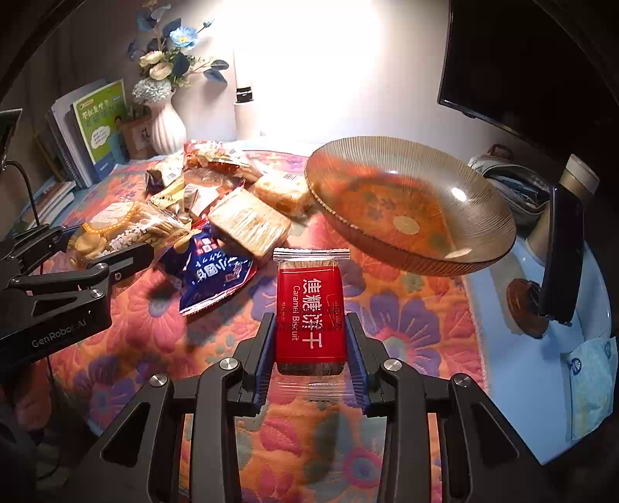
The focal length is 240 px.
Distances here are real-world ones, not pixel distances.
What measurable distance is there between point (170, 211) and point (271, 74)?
374 millimetres

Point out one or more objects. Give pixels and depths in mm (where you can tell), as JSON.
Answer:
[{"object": "wrapped toast pack", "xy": [251, 224], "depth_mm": 234}, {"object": "blue snack bag", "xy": [212, 271], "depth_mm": 203}, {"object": "amber ribbed glass bowl", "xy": [410, 209]}, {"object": "red caramel biscuit packet", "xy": [310, 313], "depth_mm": 116}, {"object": "stand", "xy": [561, 248]}]

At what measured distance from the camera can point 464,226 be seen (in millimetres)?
278

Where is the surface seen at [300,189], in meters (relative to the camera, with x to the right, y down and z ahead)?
(-0.009, -0.086, 0.290)

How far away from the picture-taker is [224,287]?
0.214 metres

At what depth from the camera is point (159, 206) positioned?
0.785ft

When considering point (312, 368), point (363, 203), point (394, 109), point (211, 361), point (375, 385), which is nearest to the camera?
point (375, 385)

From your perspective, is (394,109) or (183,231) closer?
(183,231)

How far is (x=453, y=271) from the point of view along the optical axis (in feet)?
0.561

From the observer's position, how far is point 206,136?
520 mm

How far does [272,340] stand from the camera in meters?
0.103

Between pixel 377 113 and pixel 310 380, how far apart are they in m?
0.490

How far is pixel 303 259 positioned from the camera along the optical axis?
13.8 centimetres

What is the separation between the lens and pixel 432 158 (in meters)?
0.327

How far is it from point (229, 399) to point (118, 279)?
0.105 m

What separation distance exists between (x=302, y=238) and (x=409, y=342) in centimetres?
16.4

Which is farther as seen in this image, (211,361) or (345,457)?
(211,361)

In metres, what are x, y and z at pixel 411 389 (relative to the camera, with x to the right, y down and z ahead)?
(0.033, 0.042, 0.062)
